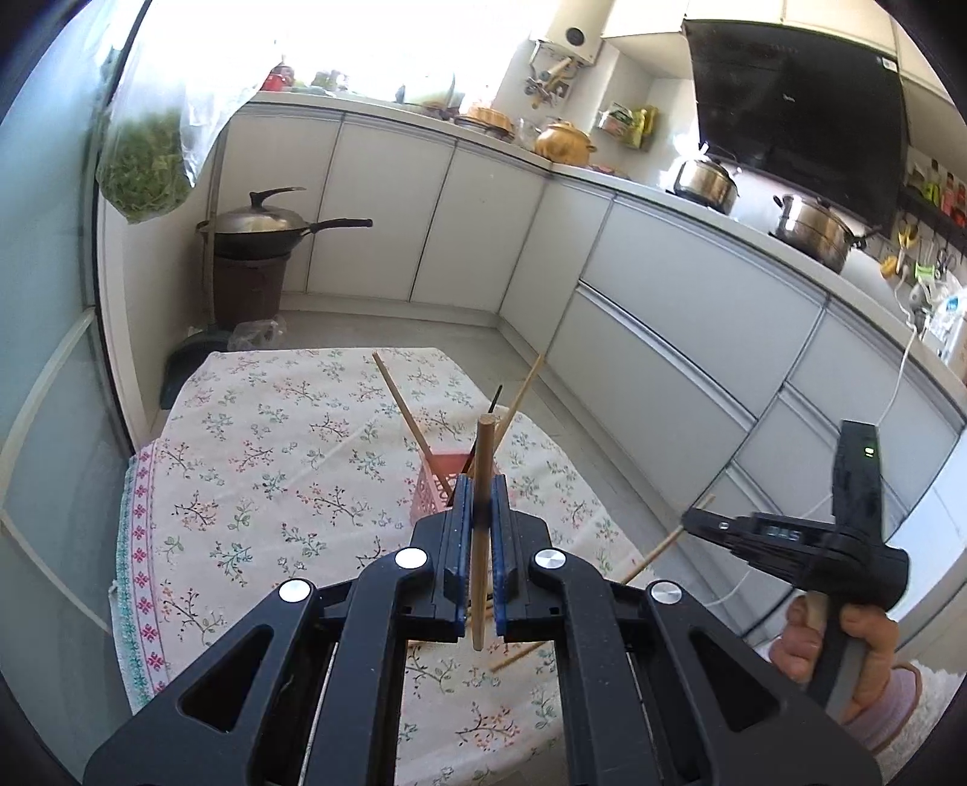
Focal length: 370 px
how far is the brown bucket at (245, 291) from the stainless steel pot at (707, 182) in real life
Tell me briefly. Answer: Roughly 1451 millimeters.
